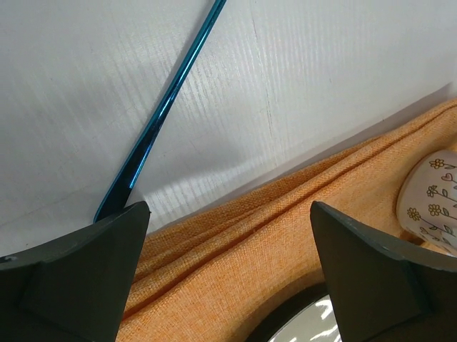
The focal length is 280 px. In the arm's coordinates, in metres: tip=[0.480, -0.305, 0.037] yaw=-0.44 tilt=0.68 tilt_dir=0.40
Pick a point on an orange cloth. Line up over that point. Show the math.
Orange cloth: at (215, 272)
Going straight down, the gripper lands at: (210, 191)
Offset right in the image ≈ -0.006 m
Offset up in the image ≈ -0.047 m
Image right, in the arm's axes = (cos(yaw), sin(yaw)) = (cos(-0.44), sin(-0.44)) = (0.905, -0.426)
Image up, in the arm's axes = (-sin(yaw), cos(yaw)) = (0.426, 0.905)
Move = offset right × image right + offset up × image up = -0.006 × (0.905, -0.426) + (-0.047) × (0.426, 0.905) = (-0.025, -0.040) m
Target = tip + move = (0.480, -0.305) + (-0.025, -0.040) = (0.455, -0.345) m
Distance to move = √((-0.025)² + (-0.040)²) = 0.047 m
Lined up to begin with (within 0.02 m)? 0.047 ≥ 0.02, so no
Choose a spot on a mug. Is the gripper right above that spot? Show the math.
Mug: at (427, 197)
Going straight down, the gripper lands at: (210, 191)
Offset right in the image ≈ 0.184 m
Offset up in the image ≈ -0.035 m
Image right, in the arm's axes = (cos(yaw), sin(yaw)) = (cos(-0.44), sin(-0.44)) = (0.905, -0.426)
Image up, in the arm's axes = (-sin(yaw), cos(yaw)) = (0.426, 0.905)
Move = offset right × image right + offset up × image up = 0.184 × (0.905, -0.426) + (-0.035) × (0.426, 0.905) = (0.152, -0.110) m
Target = tip + move = (0.480, -0.305) + (0.152, -0.110) = (0.632, -0.415) m
Distance to move = √(0.152² + (-0.110)²) = 0.188 m
Lined up (within 0.02 m)? 0.188 ≥ 0.02, so no
